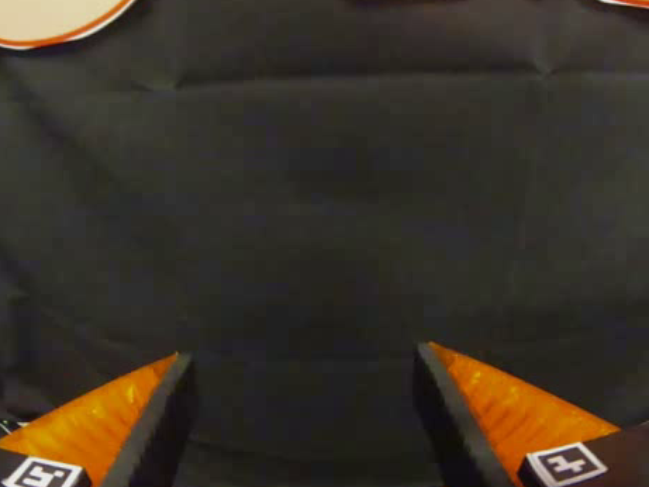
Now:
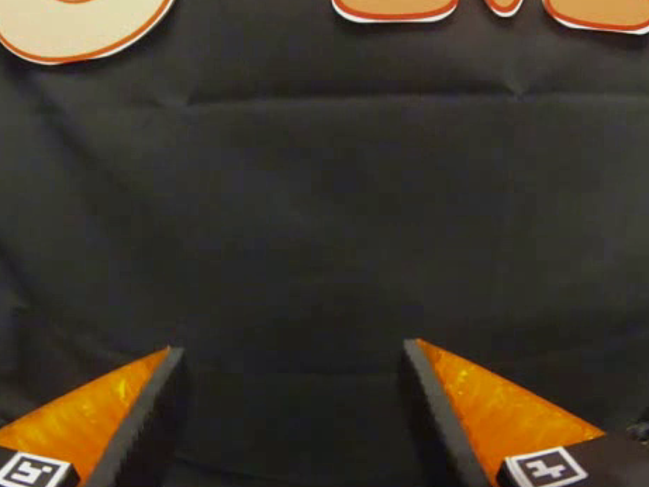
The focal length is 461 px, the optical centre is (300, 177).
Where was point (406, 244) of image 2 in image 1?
[418, 233]
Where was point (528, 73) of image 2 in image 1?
[556, 51]
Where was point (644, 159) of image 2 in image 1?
out of view
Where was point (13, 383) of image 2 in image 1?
[17, 374]
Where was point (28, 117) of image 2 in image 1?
[4, 105]
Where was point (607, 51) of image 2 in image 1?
[640, 28]
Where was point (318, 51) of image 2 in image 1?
[322, 25]
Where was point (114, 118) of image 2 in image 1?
[97, 105]
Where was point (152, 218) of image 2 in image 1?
[146, 210]
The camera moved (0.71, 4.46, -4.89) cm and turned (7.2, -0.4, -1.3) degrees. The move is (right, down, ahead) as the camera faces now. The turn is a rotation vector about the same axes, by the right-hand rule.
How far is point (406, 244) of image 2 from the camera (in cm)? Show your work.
Match in image 1: (418, 233)
Lens distortion: too large to triangulate
Depth by eye ≈ 53.5 cm
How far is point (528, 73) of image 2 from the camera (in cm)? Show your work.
Match in image 1: (556, 51)
Lens distortion: too large to triangulate
Depth by eye ≈ 45.5 cm
